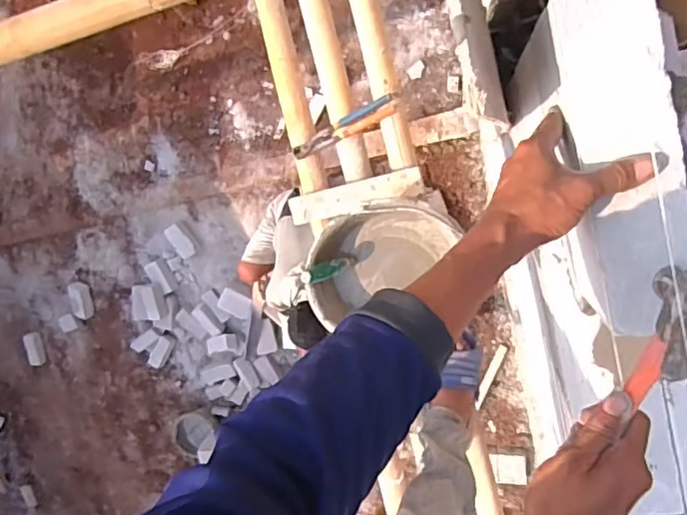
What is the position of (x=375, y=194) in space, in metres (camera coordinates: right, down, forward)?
(0.063, -0.122, 1.088)

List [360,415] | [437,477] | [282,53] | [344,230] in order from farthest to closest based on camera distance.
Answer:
1. [282,53]
2. [344,230]
3. [437,477]
4. [360,415]

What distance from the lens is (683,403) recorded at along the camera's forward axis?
2.179ft

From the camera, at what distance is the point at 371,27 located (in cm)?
112.2

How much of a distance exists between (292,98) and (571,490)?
37.17 inches

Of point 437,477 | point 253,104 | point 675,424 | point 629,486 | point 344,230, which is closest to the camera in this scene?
point 629,486

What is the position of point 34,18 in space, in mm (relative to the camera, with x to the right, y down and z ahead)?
(-718, -556, 1311)

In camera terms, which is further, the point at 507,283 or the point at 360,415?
the point at 507,283

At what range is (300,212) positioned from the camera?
1.16 metres

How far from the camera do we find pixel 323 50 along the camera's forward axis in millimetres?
1104

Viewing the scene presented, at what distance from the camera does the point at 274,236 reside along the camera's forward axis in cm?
263.0

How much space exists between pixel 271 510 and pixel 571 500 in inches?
10.12

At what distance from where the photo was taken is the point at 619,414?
42.4cm

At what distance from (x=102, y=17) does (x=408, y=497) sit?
1.18 metres

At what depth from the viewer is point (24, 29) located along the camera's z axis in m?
1.32

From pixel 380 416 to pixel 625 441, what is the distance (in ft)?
0.71

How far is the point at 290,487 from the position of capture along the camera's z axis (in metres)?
0.28

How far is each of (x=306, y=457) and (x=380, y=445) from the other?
0.199 ft

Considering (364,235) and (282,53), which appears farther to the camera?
(282,53)

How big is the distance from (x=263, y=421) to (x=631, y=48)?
397 mm

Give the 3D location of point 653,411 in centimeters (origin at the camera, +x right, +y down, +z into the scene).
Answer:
(37.3, 18.6, 67.8)

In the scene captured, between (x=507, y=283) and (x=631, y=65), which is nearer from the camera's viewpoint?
(x=631, y=65)

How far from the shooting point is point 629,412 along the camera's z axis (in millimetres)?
425
